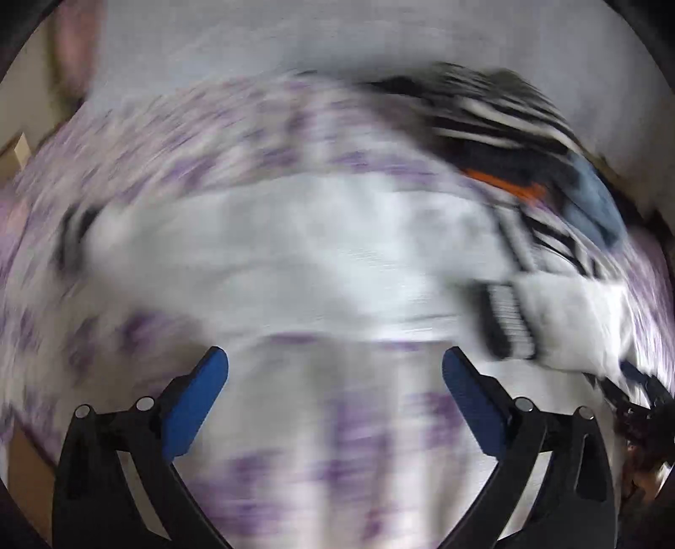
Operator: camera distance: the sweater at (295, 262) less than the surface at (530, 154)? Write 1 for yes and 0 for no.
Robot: 1
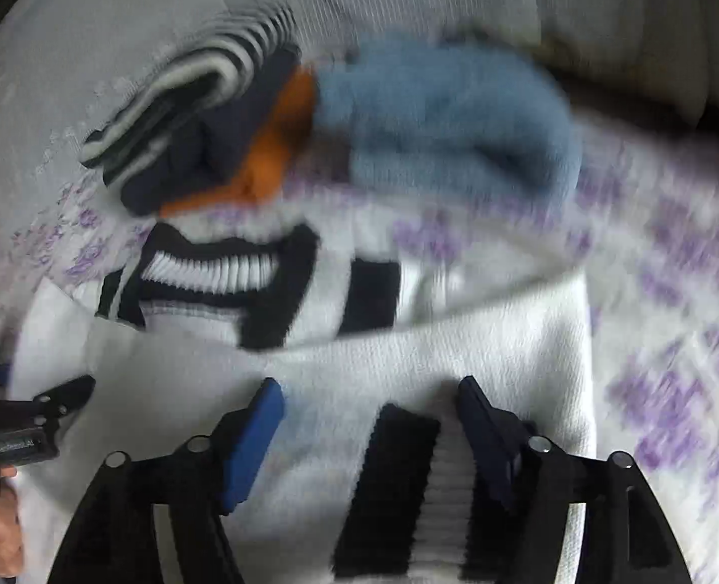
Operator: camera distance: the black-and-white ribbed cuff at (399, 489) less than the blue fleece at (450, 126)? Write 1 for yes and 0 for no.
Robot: 1
